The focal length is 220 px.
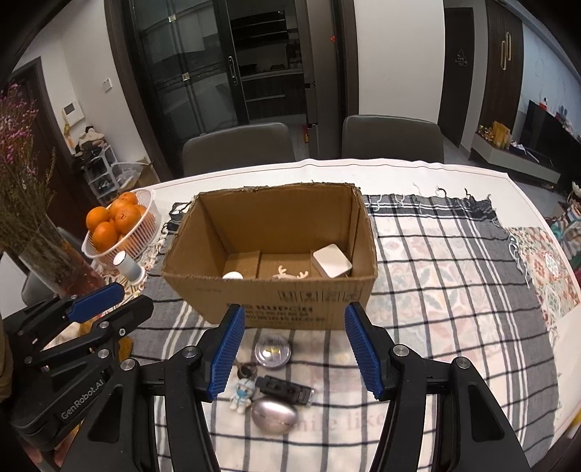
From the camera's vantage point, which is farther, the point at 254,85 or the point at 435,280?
the point at 254,85

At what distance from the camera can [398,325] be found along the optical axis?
0.299 m

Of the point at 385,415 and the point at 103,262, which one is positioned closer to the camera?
the point at 385,415

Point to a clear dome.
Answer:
(272,350)

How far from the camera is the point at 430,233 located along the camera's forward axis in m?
0.402

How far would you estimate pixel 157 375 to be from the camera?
0.063 meters

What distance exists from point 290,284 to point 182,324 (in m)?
0.251

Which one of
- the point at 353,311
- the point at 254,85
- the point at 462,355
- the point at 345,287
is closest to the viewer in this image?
the point at 353,311

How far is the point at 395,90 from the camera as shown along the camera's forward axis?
101.8 cm

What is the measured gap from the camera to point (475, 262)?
343 mm

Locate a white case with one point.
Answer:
[332,263]

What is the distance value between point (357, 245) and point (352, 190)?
3.00 inches

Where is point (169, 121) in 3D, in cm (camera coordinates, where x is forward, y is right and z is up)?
(129.1, -93.6, 96.9)

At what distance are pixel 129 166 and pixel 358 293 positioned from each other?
1843 millimetres

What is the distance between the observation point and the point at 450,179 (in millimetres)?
522

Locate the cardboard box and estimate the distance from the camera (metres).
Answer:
(276,290), 0.212 metres

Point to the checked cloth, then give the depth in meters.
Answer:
[454, 290], 0.316 meters

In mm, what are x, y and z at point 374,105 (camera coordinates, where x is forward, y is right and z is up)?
(1124, 504, 906)

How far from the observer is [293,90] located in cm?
260.9

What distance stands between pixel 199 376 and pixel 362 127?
2.395ft

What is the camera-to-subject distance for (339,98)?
1.283m
